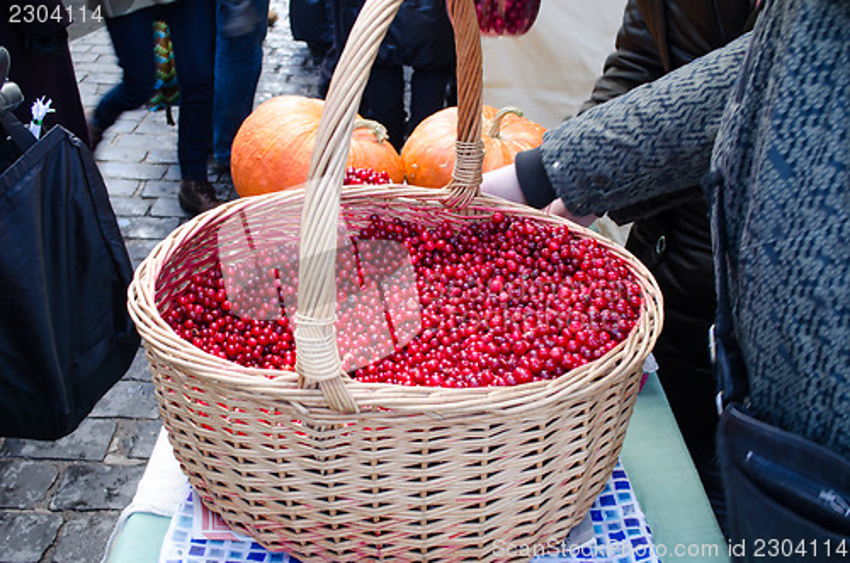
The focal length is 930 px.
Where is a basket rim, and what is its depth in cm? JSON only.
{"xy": [383, 393], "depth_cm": 74.2}
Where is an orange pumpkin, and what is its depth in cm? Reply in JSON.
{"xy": [294, 143], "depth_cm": 152.6}
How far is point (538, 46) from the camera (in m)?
1.990
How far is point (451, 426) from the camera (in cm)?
76.0
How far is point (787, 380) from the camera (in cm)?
66.4
